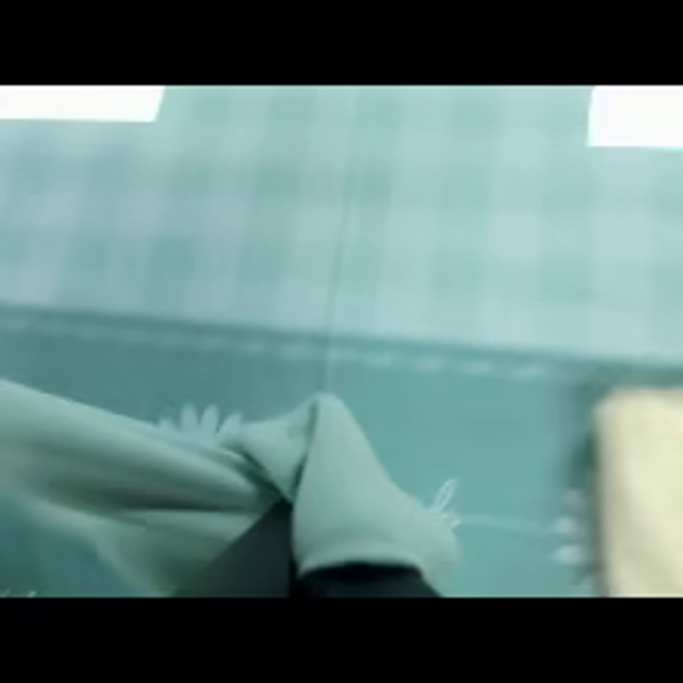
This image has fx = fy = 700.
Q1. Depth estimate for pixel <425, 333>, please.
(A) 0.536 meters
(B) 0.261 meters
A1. A

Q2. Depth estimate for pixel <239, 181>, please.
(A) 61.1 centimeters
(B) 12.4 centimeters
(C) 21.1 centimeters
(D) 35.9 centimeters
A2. A

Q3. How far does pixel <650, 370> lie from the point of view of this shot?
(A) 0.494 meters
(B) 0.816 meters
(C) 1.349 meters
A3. A

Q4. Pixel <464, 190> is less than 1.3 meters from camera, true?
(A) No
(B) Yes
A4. B

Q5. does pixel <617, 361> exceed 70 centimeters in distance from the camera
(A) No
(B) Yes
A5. A

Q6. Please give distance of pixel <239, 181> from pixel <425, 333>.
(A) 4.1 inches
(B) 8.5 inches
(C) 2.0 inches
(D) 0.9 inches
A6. B

